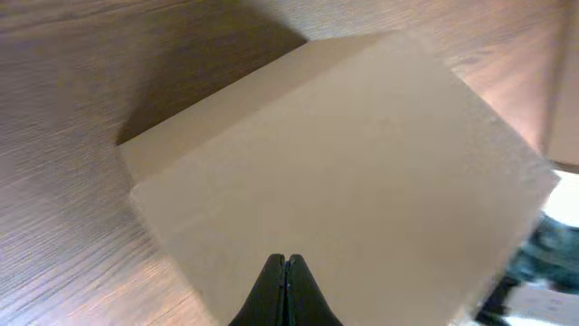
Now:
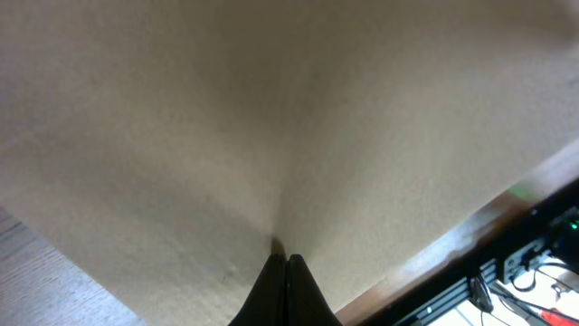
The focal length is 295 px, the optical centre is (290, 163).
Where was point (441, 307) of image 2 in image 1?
out of view
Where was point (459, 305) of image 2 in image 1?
out of view
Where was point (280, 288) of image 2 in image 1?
on the gripper
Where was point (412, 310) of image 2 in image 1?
out of view
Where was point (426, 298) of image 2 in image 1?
out of view
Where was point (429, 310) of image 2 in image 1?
out of view
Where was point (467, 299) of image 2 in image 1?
out of view
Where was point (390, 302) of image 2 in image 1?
out of view
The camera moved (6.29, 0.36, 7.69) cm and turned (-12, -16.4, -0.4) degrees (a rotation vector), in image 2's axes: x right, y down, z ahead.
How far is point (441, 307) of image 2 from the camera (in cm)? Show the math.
Same point in image 1: out of view, so can't triangulate
Depth by eye ≈ 39.7 cm
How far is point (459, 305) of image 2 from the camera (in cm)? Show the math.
Same point in image 1: out of view, so can't triangulate
Depth by eye ≈ 41.0 cm
